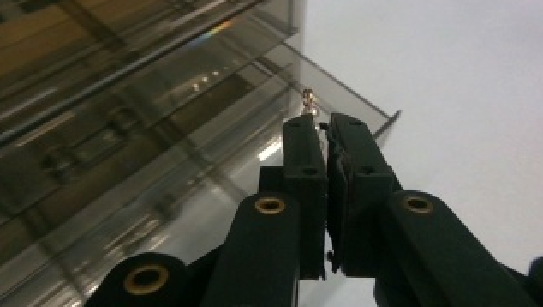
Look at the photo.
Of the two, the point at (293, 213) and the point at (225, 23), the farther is the point at (225, 23).
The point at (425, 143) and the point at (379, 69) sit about 0.072 metres from each other.
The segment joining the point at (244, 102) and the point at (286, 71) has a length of 0.032 metres.
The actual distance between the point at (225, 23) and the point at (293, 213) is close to 0.104 metres.
